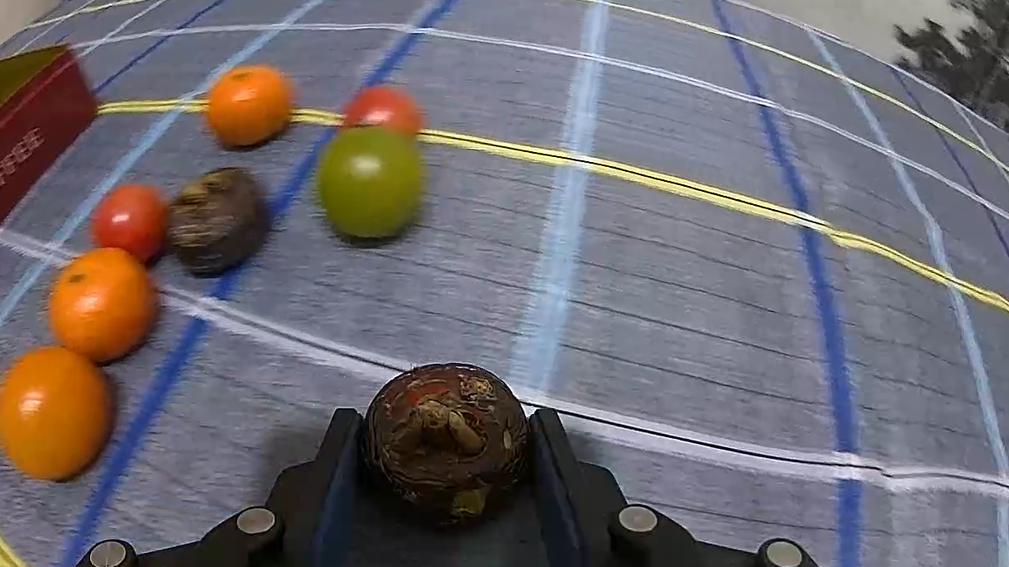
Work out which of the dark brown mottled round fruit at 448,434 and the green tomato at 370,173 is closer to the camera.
Looks like the dark brown mottled round fruit.
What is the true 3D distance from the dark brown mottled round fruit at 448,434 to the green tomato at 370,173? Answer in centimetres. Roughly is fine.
8 centimetres or so.
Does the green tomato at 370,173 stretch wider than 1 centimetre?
Yep.
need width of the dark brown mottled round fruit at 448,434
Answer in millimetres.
Something like 35 millimetres.
